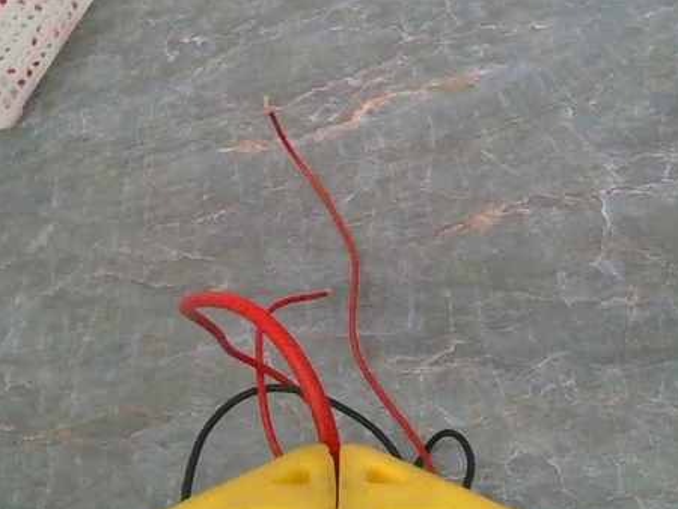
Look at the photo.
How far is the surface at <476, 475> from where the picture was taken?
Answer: approx. 26.8 cm
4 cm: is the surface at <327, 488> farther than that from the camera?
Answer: yep
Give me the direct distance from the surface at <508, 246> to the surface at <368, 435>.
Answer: approx. 12.2 cm
